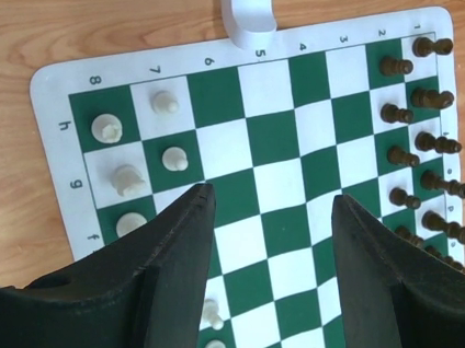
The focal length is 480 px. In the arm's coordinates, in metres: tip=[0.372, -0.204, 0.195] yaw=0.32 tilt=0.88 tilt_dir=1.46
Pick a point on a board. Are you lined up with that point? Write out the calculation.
Board: pixel (283, 135)
Where the gripper would land, going straight down: (150, 141)
Offset right in the image: about 0.097 m
Offset up in the image: about 0.001 m
Image right, in the arm's axes = (cos(yaw), sin(yaw)) = (cos(0.32), sin(0.32)) = (0.949, 0.315)
Image up, in the arm's axes = (-sin(yaw), cos(yaw)) = (-0.315, 0.949)
Move = offset right * image right + offset up * image up = 0.097 * (0.949, 0.315) + 0.001 * (-0.315, 0.949) = (0.092, 0.032) m
New position = tip + move = (0.372, -0.204) + (0.092, 0.032) = (0.464, -0.172) m
Distance to move = sqrt(0.092^2 + 0.032^2) = 0.097 m
Lined up (within 0.02 m)? 0.097 >= 0.02, so no
